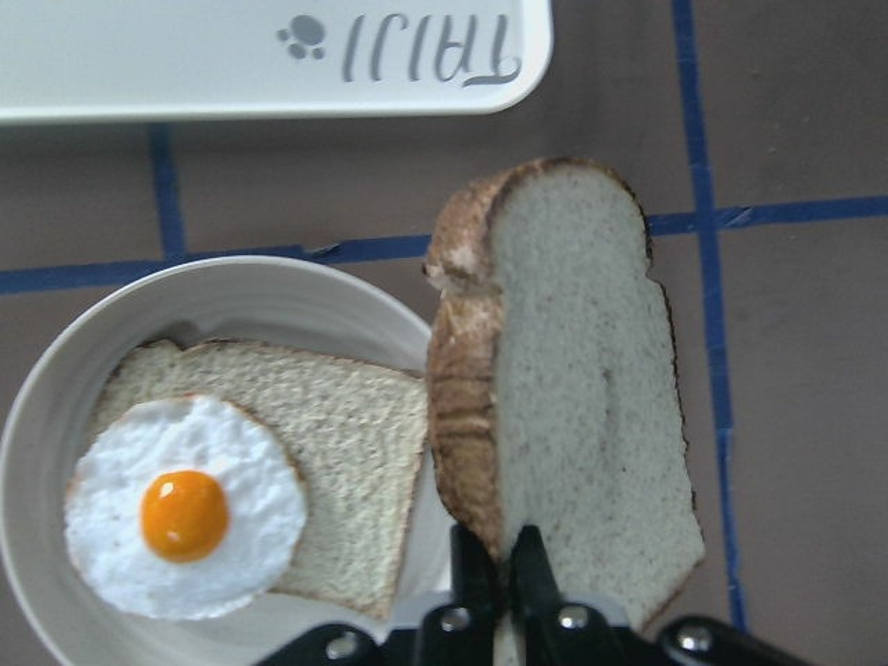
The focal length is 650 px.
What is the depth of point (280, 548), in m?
0.264
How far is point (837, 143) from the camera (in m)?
0.319
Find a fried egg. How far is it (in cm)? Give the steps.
Location: (186, 505)
Edges: (65, 507), (307, 507)
Apparent span = 307 − 65 = 242 px
True span ≈ 9.5 cm
Distance from the camera = focal length × true span / apparent span = 650 × 9.5 / 242 = 25.5 cm
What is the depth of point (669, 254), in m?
0.310
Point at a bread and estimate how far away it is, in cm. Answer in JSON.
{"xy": [557, 415], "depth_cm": 16.2}
